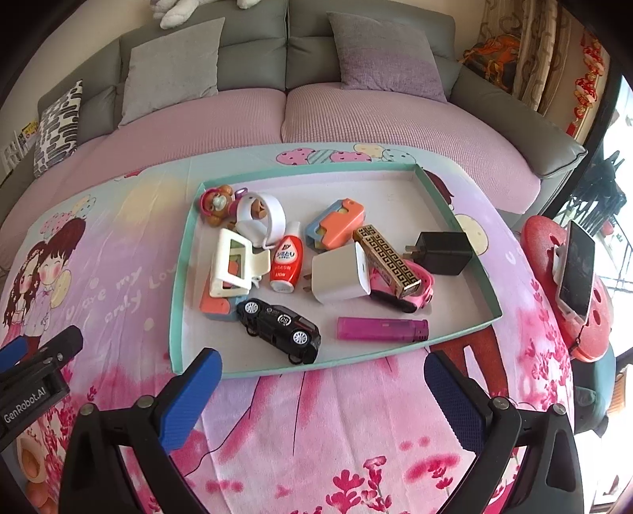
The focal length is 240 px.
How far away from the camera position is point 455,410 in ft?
0.241

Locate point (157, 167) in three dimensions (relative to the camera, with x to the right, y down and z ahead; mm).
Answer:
(-311, -213, 349)

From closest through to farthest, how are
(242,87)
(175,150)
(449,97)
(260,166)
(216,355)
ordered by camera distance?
(216,355)
(260,166)
(175,150)
(242,87)
(449,97)

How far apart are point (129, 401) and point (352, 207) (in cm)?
30.4

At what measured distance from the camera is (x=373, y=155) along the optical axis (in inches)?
13.99

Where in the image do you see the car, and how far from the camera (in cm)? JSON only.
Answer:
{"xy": [279, 324], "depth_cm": 17.6}

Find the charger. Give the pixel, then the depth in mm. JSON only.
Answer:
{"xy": [340, 276], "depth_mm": 191}

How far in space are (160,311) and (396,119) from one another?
589mm

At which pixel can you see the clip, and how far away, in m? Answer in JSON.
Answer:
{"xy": [234, 263], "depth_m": 0.213}

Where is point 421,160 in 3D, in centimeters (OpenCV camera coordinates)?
(17.2, -20.4, 35.8)

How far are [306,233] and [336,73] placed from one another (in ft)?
2.700

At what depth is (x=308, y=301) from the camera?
219mm

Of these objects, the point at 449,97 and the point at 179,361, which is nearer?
the point at 179,361

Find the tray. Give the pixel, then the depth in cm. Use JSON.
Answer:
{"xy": [178, 276], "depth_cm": 20.0}

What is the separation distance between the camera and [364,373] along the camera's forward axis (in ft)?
0.617

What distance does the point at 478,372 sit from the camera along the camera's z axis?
7.19 inches

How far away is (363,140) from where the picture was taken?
439 mm

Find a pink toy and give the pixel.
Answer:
[418, 286]

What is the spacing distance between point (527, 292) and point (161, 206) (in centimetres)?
50.7

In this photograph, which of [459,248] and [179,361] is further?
[459,248]

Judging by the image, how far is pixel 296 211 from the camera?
275mm

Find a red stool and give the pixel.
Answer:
[593, 317]

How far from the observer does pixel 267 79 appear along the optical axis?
67.2cm
